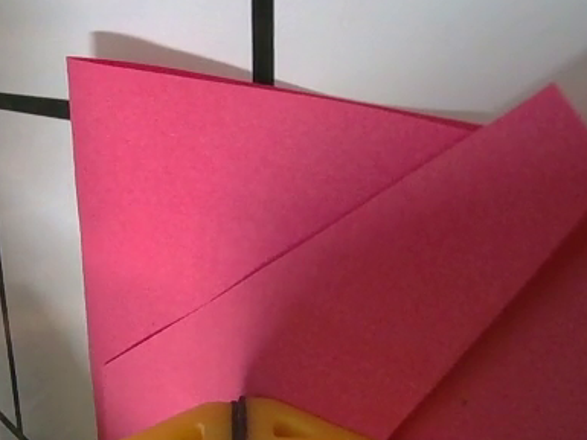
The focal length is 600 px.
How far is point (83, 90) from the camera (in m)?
0.108
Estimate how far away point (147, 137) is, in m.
0.098
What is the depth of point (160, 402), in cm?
11.3
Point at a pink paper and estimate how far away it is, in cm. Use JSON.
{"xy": [314, 332], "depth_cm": 8.0}
